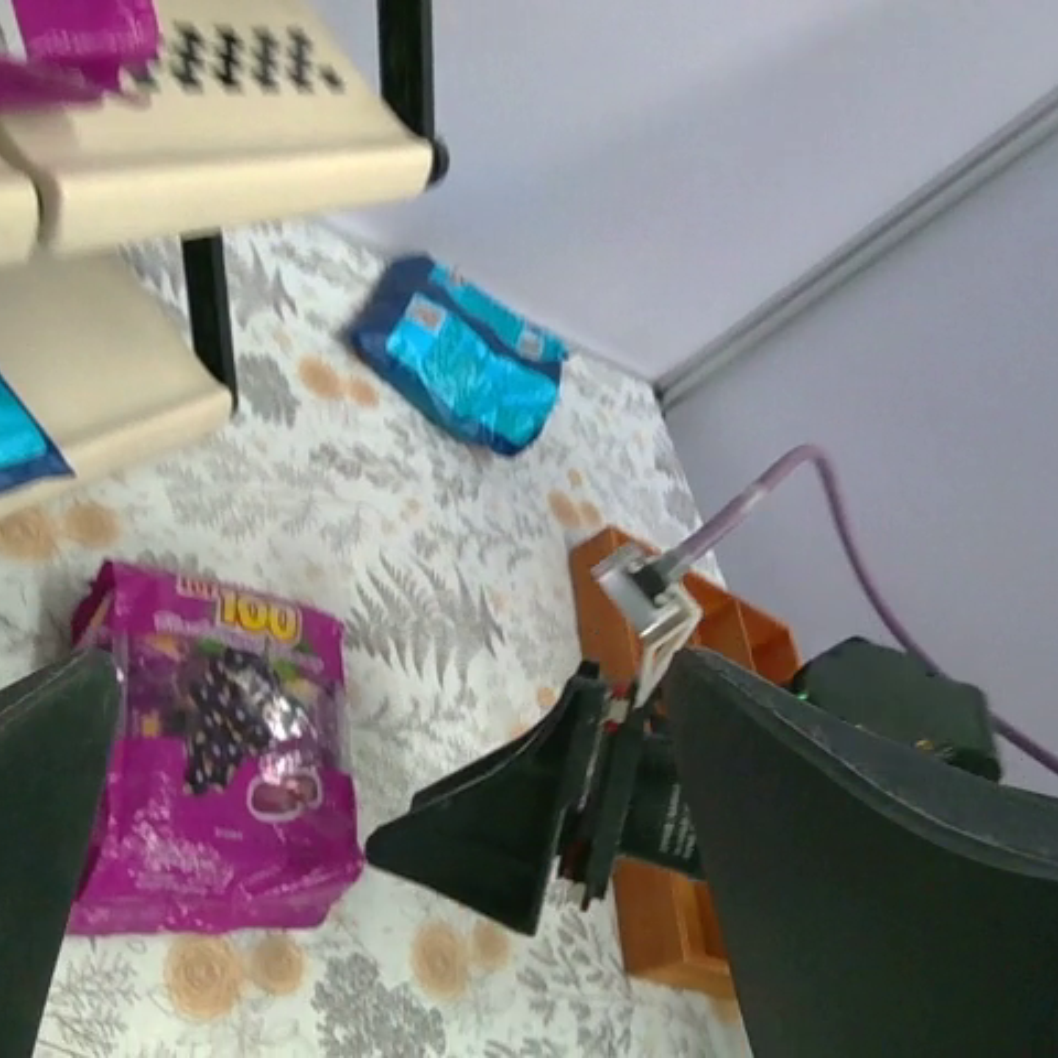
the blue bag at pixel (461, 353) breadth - 174 mm
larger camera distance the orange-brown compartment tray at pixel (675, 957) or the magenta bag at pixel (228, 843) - the orange-brown compartment tray
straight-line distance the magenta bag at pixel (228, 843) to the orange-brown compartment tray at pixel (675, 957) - 333 mm
